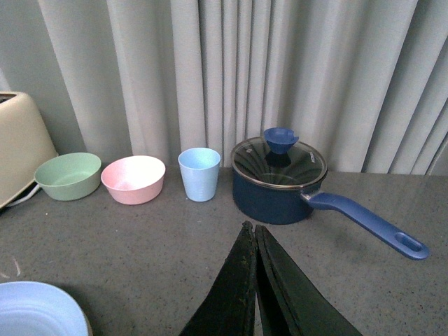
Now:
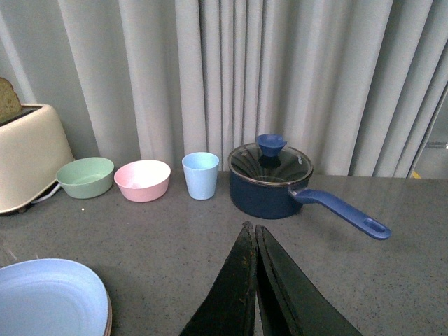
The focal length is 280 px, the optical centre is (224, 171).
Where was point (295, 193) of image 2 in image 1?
[308, 197]
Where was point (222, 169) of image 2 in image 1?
[223, 166]
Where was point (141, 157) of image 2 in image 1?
[133, 152]
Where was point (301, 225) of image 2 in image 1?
[313, 232]
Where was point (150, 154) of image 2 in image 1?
[142, 148]
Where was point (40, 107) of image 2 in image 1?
[14, 95]
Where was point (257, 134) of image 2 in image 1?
[263, 127]
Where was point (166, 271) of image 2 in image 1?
[161, 291]
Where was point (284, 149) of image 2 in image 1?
[295, 145]
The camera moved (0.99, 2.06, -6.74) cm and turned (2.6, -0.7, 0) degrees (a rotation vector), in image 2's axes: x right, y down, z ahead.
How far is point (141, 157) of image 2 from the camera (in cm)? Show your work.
In image 1: (133, 152)
Lens distortion: small
Corrected for the turn = (133, 152) rotated by (-2.6, 0.7, 0) degrees = (137, 165)
Disparity in y = 165 - 157 = 8 px, too small to triangulate
Depth ≈ 69.7 cm
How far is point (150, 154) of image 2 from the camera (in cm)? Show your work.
In image 1: (142, 148)
Lens distortion: small
Corrected for the turn = (142, 148) rotated by (-2.6, 0.7, 0) degrees = (146, 161)
Disparity in y = 161 - 154 = 7 px, too small to triangulate
Depth ≈ 67.1 cm
